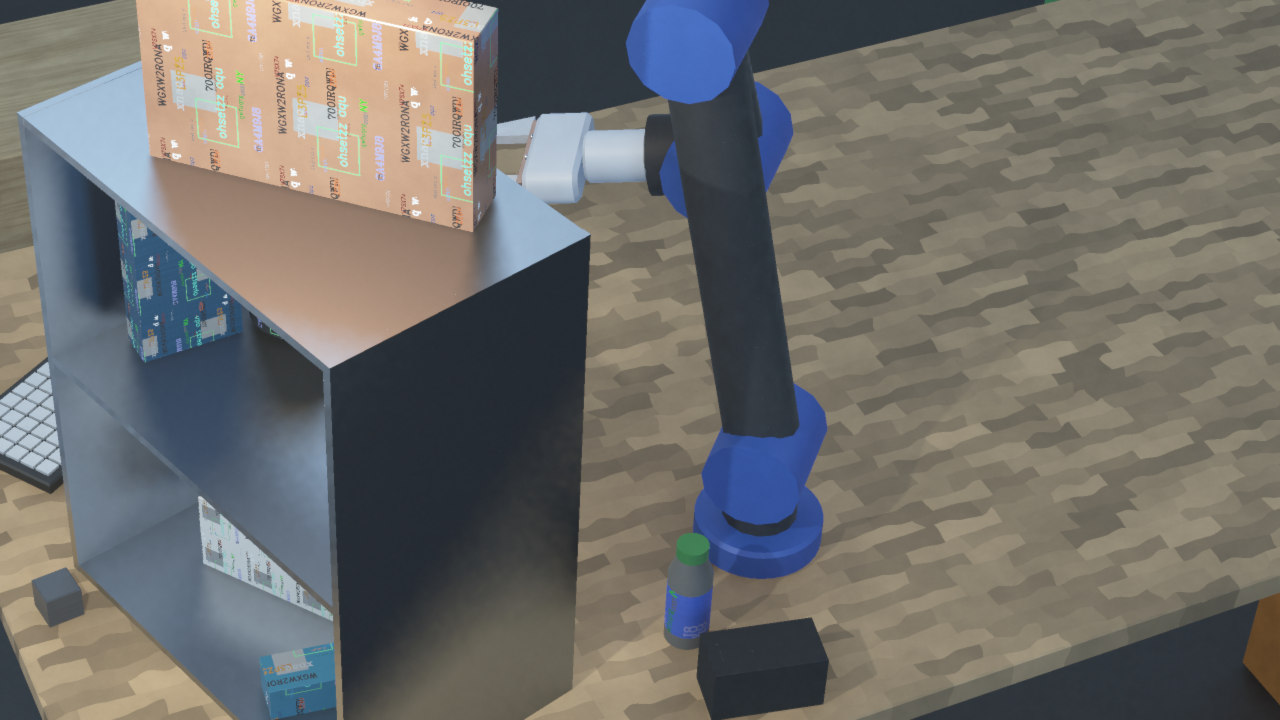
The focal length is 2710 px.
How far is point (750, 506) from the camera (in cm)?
256.3
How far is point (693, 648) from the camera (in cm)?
253.6
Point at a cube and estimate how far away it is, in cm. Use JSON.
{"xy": [58, 597], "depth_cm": 250.4}
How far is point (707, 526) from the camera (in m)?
2.61
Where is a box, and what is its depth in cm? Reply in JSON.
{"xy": [331, 98], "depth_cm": 211.0}
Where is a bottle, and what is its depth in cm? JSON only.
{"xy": [688, 592], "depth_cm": 248.7}
